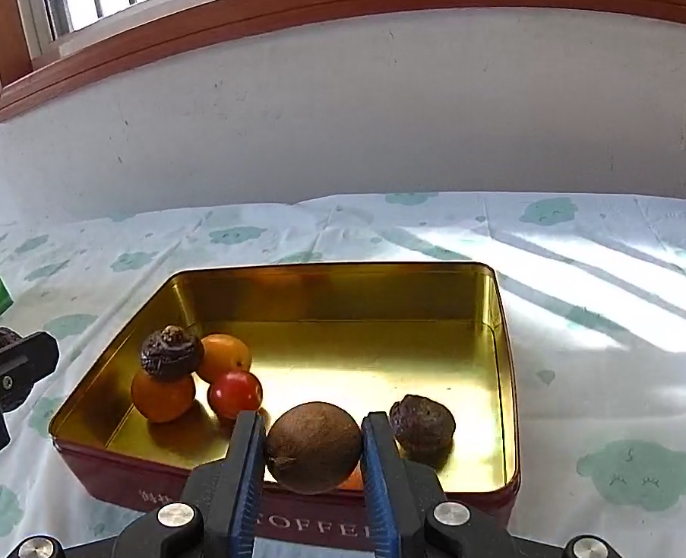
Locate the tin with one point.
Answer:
(504,397)

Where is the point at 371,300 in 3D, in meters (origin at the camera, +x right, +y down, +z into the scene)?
(0.020, 0.015, 0.328)

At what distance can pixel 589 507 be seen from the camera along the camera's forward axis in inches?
7.19

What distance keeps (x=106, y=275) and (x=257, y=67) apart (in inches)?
14.33

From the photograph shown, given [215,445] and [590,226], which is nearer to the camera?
[215,445]

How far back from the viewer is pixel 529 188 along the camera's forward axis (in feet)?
2.018

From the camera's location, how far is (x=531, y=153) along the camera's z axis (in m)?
0.590

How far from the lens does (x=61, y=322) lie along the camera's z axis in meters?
0.404

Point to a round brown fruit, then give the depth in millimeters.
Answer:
(314, 447), 108 millimeters

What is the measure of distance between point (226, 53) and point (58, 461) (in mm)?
588

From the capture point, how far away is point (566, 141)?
1.862 ft

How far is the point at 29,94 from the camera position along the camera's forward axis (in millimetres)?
714

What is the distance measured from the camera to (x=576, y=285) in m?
0.344

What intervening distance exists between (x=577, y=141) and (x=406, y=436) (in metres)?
0.522

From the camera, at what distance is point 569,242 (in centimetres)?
40.4

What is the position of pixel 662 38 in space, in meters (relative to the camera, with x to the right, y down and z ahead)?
(0.428, -0.324, 0.453)

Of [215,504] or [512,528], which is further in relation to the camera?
[512,528]

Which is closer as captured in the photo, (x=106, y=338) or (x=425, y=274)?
(x=425, y=274)

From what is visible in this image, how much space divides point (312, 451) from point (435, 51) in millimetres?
579
